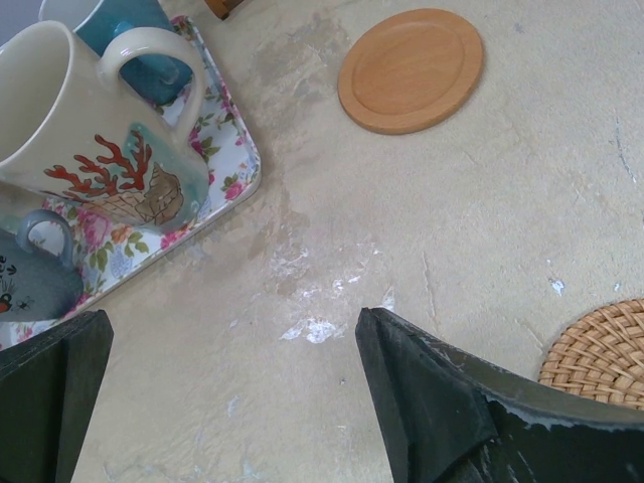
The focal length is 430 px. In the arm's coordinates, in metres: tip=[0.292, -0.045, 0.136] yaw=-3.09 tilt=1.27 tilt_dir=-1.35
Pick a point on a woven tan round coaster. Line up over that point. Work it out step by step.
Woven tan round coaster: at (611, 364)
Going straight down, the gripper lands at: (346, 360)
Gap right in the image ≈ 0.120 m
Gap up in the image ≈ -0.011 m
Image right, in the arm's axes = (cos(yaw), sin(yaw)) = (cos(-3.09), sin(-3.09)) = (-0.999, -0.052)
Image up, in the arm's axes = (-sin(yaw), cos(yaw)) = (0.052, -0.999)
Move = gap right × image right + gap up × image up = 0.120 × (-0.999, -0.052) + (-0.011) × (0.052, -0.999) = (-0.120, 0.005) m
Goal = tip + move = (0.292, -0.045) + (-0.120, 0.005) = (0.172, -0.040) m
Length of the move = √((-0.120)² + 0.005²) = 0.120 m
Already lined up (within 0.02 m)? 0.120 ≥ 0.02, so no
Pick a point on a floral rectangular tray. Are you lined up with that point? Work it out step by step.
Floral rectangular tray: at (117, 249)
Going straight down, the gripper lands at: (346, 360)
Gap right in the image ≈ -0.184 m
Gap up in the image ≈ 0.100 m
Image right, in the arm's axes = (cos(yaw), sin(yaw)) = (cos(-3.09), sin(-3.09)) = (-0.999, -0.052)
Image up, in the arm's axes = (-sin(yaw), cos(yaw)) = (0.052, -0.999)
Move = gap right × image right + gap up × image up = -0.184 × (-0.999, -0.052) + 0.100 × (0.052, -0.999) = (0.189, -0.090) m
Goal = tip + move = (0.292, -0.045) + (0.189, -0.090) = (0.481, -0.135) m
Length of the move = √(0.189² + (-0.090)²) = 0.209 m
Lined up (within 0.02 m)? 0.209 ≥ 0.02, so no
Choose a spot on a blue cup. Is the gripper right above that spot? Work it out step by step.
Blue cup: at (146, 70)
Going straight down, the gripper lands at: (346, 360)
Gap right in the image ≈ -0.120 m
Gap up in the image ≈ 0.216 m
Image right, in the arm's axes = (cos(yaw), sin(yaw)) = (cos(-3.09), sin(-3.09)) = (-0.999, -0.052)
Image up, in the arm's axes = (-sin(yaw), cos(yaw)) = (0.052, -0.999)
Move = gap right × image right + gap up × image up = -0.120 × (-0.999, -0.052) + 0.216 × (0.052, -0.999) = (0.131, -0.210) m
Goal = tip + move = (0.292, -0.045) + (0.131, -0.210) = (0.423, -0.255) m
Length of the move = √(0.131² + (-0.210)²) = 0.248 m
Lined up (within 0.02 m)? 0.248 ≥ 0.02, so no
